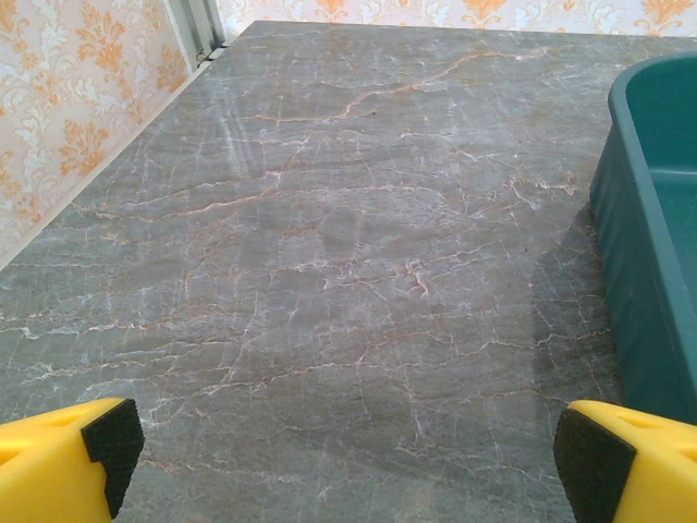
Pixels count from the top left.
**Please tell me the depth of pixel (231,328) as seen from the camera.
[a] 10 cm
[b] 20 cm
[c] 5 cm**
b

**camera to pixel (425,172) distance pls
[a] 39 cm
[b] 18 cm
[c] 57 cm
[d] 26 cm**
d

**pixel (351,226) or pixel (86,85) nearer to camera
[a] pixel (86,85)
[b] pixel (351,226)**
b

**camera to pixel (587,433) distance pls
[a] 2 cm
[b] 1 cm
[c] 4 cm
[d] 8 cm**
d

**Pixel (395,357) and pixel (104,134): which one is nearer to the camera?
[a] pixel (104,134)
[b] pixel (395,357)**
b

